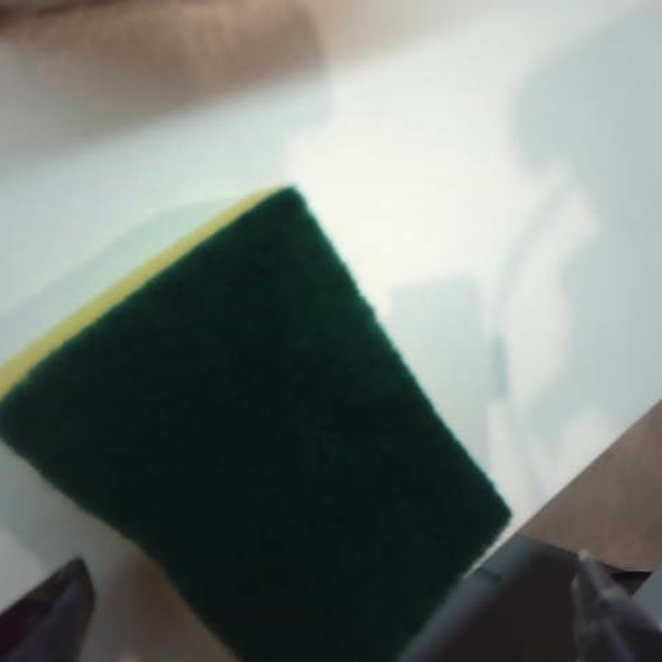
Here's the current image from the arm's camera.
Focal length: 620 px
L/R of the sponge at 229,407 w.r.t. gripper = Left
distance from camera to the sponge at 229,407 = 12 centimeters
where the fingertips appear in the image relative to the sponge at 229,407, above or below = Below
